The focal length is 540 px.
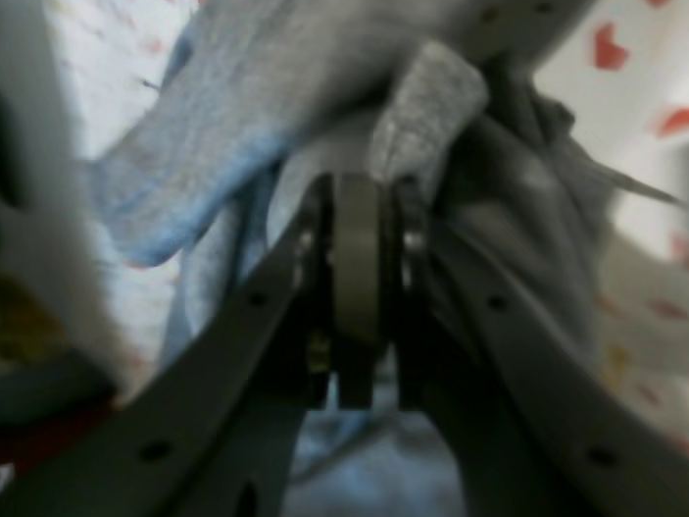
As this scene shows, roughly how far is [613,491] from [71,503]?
0.052 metres

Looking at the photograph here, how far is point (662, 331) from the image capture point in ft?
0.485

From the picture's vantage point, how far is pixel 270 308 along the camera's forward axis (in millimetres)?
82

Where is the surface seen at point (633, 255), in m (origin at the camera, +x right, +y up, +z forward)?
(0.083, 0.001, 0.149)

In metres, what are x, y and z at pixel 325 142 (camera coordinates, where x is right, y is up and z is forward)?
(-0.004, 0.026, 0.122)

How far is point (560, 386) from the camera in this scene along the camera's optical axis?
2.54 inches

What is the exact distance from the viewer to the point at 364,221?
0.096 metres

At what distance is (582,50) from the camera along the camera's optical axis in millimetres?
144

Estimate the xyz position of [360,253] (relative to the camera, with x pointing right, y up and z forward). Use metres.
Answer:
(0.003, 0.001, 0.093)

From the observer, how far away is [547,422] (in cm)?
5.9

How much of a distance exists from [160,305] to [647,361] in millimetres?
339

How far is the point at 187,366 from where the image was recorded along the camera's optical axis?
7.2cm

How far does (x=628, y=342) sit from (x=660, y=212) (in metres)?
0.040

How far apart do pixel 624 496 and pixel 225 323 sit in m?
0.055

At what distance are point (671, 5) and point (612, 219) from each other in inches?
2.19

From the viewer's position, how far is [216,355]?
0.242ft

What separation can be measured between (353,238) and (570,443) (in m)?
0.050

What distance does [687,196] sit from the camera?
13.5 cm
